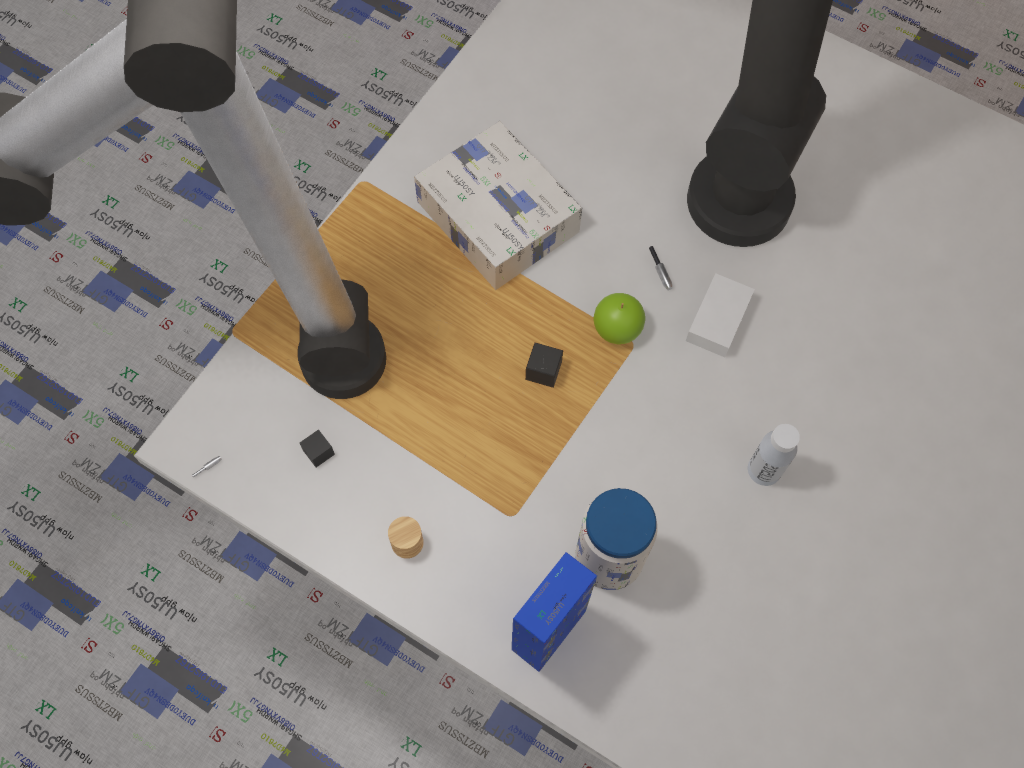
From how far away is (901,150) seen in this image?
1595mm

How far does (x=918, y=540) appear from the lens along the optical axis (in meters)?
1.37

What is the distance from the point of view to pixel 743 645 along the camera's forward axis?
132.3 centimetres

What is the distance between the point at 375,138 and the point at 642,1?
1111 mm

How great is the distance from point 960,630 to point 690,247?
22.88 inches

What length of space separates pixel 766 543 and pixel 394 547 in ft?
1.45

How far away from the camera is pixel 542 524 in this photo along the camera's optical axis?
1.38 metres

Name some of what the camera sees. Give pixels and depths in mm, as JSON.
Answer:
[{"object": "plug", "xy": [661, 270], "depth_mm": 1502}, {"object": "cylinder", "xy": [405, 537], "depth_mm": 1323}]

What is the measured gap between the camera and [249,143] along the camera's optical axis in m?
0.98

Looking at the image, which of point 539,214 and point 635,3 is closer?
point 539,214

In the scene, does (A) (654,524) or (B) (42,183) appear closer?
(B) (42,183)

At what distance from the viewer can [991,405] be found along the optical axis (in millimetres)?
1444

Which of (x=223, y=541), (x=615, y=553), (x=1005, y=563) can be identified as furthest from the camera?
(x=223, y=541)

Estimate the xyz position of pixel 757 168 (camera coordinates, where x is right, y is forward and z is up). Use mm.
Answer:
(295, 1379, 259)

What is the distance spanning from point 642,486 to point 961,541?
385mm

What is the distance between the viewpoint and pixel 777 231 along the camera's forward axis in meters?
1.52

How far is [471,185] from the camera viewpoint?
1491 millimetres

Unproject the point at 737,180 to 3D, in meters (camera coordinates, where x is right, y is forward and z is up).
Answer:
(0.278, 1.418, 0.251)
